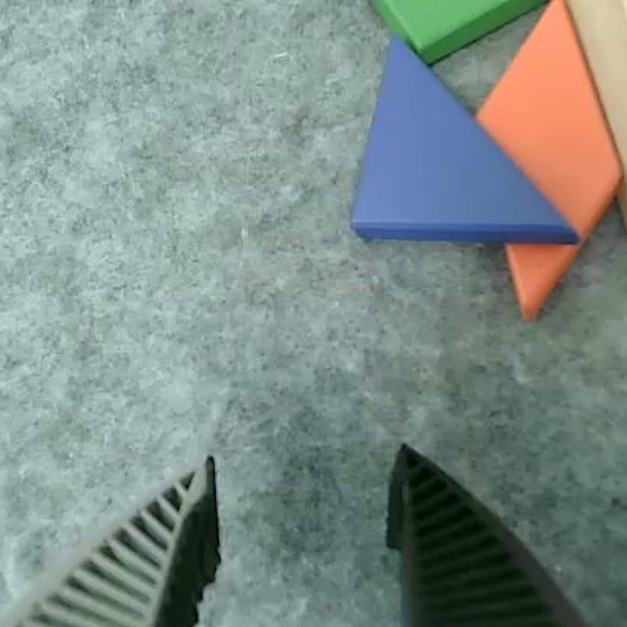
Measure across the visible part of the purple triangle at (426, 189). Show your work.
Physical span ≈ 3.3 cm
Edges: (374, 238), (488, 134)
Apparent span = sqrt((488 - 374)^2 + (238 - 134)^2) = 154 px
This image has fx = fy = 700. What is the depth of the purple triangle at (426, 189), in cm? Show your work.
Distance = focal length * physical span / apparent span = 700 * 3.3 / 154 = 15.0 cm
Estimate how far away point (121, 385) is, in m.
0.161
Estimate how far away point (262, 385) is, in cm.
15.6
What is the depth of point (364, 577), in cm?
14.6
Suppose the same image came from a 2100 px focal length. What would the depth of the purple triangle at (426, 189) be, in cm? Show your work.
Distance = focal length * physical span / apparent span = 2100 * 3.3 / 154 = 45.0 cm
